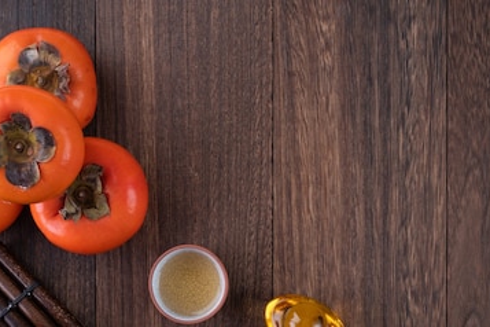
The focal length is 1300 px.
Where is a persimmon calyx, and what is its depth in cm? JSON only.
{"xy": [19, 150], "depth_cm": 81.2}
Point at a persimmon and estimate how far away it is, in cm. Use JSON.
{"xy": [21, 144], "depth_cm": 81.3}
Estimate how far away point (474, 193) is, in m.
0.941
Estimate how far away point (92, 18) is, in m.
0.930
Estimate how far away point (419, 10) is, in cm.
93.5
